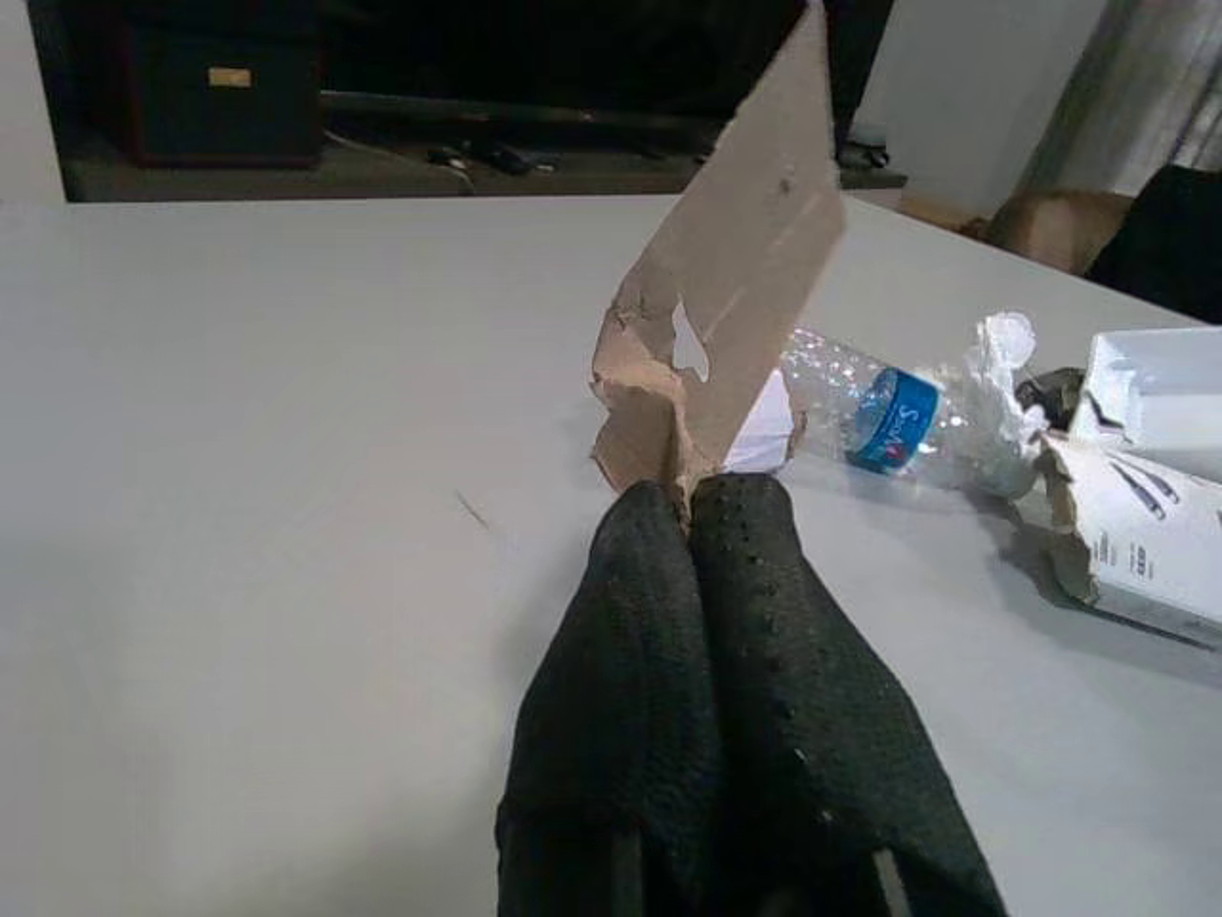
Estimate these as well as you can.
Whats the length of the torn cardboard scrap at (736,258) Roughly 73 mm at its longest.
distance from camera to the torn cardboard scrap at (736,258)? I'd say 130 mm.
